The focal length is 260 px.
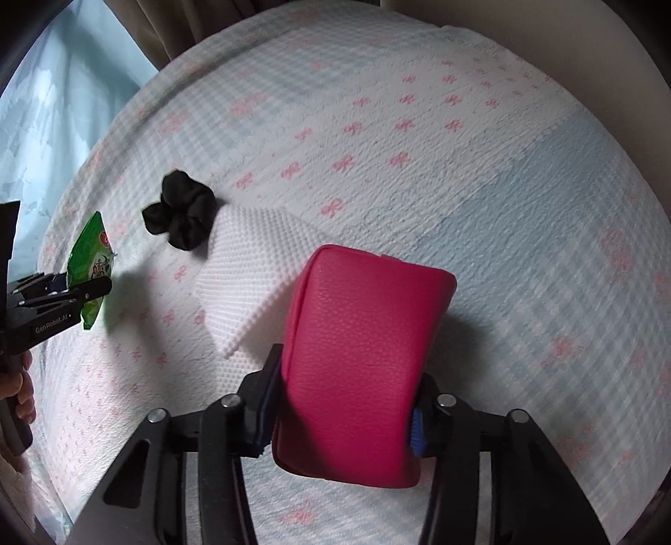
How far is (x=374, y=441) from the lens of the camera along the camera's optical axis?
0.079 m

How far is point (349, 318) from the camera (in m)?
0.090

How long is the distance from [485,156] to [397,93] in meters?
0.099

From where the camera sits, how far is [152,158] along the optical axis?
0.752 ft

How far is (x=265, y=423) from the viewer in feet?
0.241

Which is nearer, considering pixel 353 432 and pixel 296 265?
pixel 353 432

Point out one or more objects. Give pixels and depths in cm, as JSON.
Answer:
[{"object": "scrunchie", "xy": [184, 214], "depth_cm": 16.5}, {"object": "quilt", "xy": [461, 168], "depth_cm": 15.3}, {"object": "cloth", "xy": [252, 276], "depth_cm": 13.7}, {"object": "pink zip pouch", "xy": [360, 360], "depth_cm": 8.6}]

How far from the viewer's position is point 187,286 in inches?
7.02

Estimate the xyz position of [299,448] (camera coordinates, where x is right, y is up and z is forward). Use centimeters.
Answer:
(-1.4, -6.2, 8.4)

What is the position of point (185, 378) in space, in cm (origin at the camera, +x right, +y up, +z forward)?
(-11.5, -7.1, 16.4)

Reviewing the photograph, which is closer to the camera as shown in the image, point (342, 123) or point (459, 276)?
point (459, 276)

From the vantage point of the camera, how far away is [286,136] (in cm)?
18.8

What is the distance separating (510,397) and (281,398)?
0.431 ft

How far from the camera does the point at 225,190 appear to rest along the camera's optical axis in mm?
187

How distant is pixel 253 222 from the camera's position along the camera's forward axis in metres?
0.152

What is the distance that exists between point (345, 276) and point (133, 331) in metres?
0.220

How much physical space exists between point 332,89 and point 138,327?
289 mm

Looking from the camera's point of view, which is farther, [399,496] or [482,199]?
[482,199]
